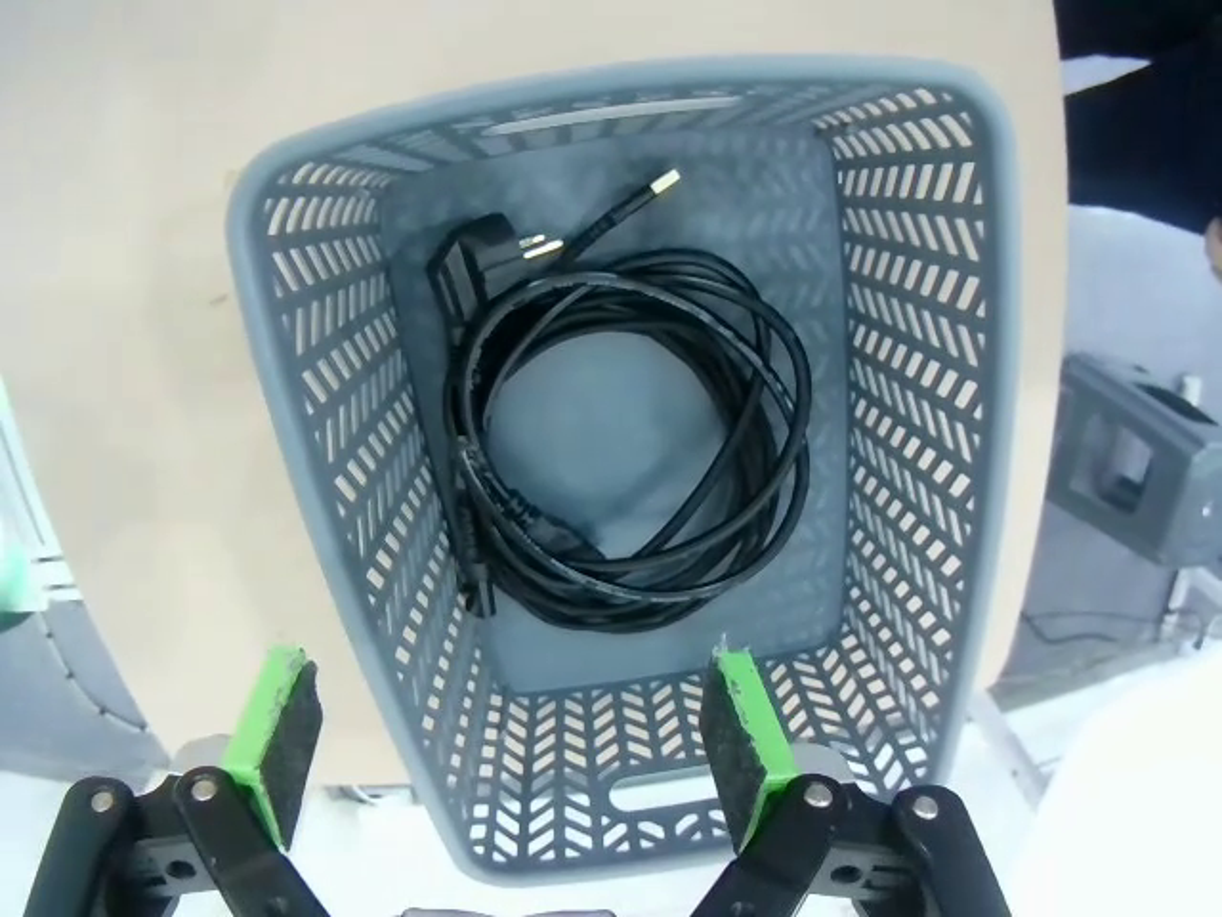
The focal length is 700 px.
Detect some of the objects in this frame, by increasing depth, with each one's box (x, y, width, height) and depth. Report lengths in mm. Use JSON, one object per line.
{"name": "gray plastic basket", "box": [229, 57, 789, 822], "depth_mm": 255}
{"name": "black coiled cable", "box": [447, 218, 364, 414], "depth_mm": 276}

